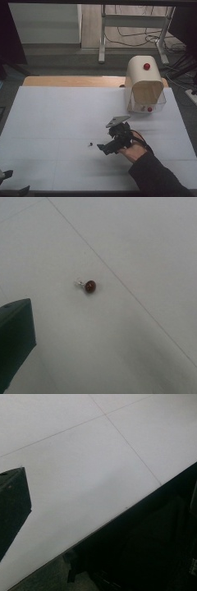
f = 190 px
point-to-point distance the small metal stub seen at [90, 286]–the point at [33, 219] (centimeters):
10.9
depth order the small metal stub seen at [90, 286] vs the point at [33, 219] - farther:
point at [33, 219]
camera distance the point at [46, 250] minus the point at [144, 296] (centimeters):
3.1
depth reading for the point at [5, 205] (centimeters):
22.9
